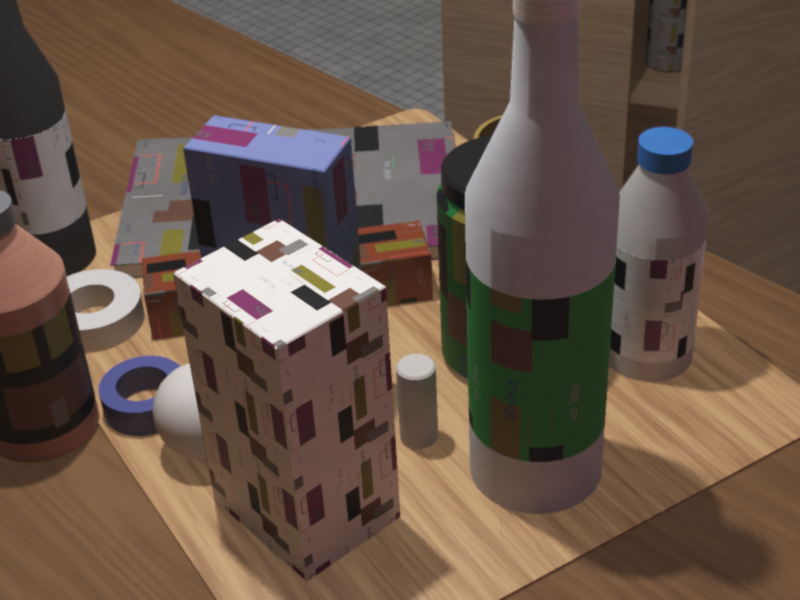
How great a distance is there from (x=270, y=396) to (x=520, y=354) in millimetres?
129

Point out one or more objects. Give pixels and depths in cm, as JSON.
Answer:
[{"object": "box", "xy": [293, 393], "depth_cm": 63.9}, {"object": "cylinder", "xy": [417, 401], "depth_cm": 76.8}]

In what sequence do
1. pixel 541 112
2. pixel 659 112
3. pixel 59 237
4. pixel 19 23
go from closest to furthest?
pixel 541 112 → pixel 19 23 → pixel 59 237 → pixel 659 112

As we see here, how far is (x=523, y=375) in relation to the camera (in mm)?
688

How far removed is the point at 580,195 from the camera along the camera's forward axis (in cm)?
63.3

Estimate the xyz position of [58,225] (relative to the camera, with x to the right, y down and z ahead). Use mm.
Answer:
(-233, -51, 919)

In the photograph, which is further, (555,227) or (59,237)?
(59,237)

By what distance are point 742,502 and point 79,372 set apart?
0.386 m

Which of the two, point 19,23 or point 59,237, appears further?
point 59,237

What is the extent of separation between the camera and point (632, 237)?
77.3cm

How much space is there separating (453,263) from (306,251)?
0.134m

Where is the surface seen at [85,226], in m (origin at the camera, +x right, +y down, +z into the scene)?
(-0.220, -0.051, 0.942)

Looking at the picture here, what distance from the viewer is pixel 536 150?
2.049 ft

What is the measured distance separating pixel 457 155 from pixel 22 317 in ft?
0.857

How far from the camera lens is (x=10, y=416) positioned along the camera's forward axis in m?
0.776

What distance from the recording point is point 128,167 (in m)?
1.062

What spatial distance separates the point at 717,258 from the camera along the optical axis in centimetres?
93.2

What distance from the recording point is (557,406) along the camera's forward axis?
69.9 cm
